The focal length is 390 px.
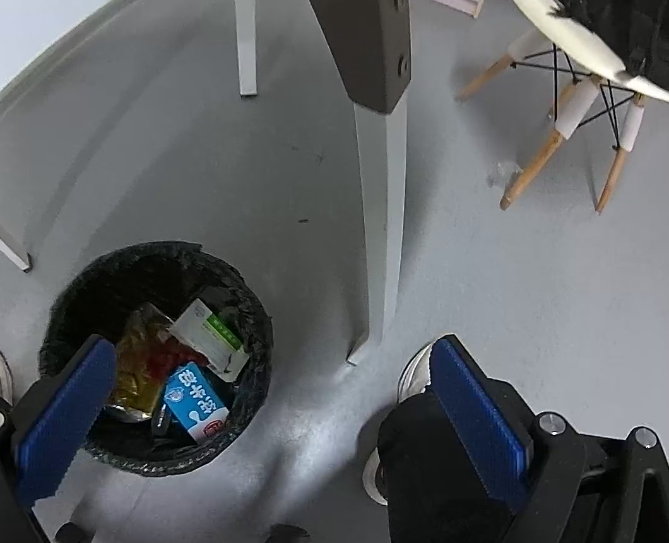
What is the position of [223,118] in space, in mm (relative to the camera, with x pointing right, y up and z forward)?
(-254, 356, 830)

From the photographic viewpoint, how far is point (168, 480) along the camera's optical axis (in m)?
0.51

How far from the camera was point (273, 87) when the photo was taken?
89.8 centimetres

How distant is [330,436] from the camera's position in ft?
1.93

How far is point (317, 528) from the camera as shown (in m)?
0.52

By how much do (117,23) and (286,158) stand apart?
2.886 feet

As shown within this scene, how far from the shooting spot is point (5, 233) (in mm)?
522

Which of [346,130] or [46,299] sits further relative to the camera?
[346,130]

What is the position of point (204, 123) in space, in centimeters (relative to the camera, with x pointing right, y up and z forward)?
(-29.7, 34.1, 81.6)

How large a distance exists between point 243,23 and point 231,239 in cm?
45.3

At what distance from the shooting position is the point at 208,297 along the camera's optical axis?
48.8cm

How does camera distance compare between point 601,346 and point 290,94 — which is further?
point 290,94

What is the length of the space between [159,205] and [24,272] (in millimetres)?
326

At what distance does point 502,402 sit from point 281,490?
56.4 centimetres

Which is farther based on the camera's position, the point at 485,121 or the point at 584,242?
the point at 485,121

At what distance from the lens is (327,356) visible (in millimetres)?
644

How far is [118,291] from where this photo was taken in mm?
420

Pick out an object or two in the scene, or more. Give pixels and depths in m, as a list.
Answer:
- white chair (579, 43): 0.475 m
